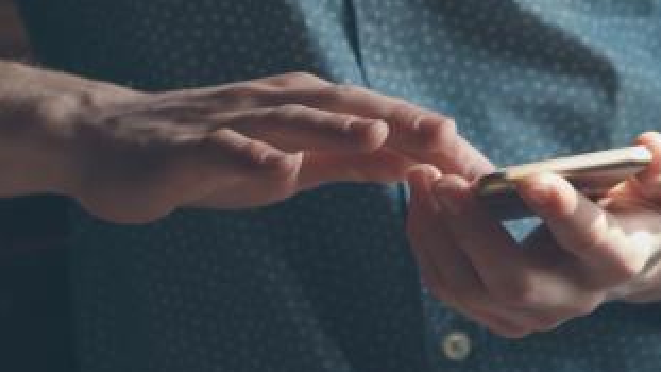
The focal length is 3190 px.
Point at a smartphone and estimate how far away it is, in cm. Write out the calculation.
Pixel: (570, 168)
Edges: (479, 194), (651, 156)
Size in pixels = √((651 − 479)² + (194 − 156)²) = 176 px
Actual size ≈ 7.9 cm
Distance = focal length × actual size / size in pixels = 3190 × 7.9 / 176 = 143.2 cm
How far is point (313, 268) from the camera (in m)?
1.584
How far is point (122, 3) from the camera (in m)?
1.569
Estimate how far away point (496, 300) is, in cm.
146.0
